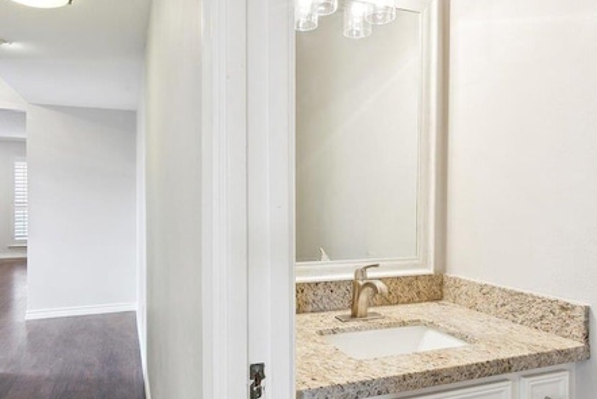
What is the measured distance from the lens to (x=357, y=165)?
172 centimetres

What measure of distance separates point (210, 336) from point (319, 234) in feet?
3.21

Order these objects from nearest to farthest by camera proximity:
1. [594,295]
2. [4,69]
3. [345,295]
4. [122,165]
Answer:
1. [594,295]
2. [345,295]
3. [4,69]
4. [122,165]

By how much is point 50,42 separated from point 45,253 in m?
2.69

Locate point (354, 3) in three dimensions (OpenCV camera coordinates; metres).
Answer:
(0.21, -0.74, 1.68)

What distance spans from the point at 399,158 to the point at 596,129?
0.68 metres

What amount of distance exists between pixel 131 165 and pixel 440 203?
4.16m

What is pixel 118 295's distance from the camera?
5.04 m

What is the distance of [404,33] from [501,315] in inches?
43.7

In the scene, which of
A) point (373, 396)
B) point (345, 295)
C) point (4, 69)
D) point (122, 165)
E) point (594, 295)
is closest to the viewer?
point (373, 396)

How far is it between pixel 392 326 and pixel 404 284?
0.92 ft

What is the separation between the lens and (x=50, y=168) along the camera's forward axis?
477 centimetres

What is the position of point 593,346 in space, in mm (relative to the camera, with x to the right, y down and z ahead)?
(816, 407, 1240)

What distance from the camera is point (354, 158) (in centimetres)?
172

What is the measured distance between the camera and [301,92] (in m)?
1.62

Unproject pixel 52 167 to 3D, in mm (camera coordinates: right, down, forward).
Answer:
(-2685, -354, 4773)

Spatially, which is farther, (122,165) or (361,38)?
(122,165)

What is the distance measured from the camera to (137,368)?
11.1 feet

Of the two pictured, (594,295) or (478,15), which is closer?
(594,295)

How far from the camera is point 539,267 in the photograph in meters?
1.41

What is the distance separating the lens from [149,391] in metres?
2.64

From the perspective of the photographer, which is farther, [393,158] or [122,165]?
[122,165]

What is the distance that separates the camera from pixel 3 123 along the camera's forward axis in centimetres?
702
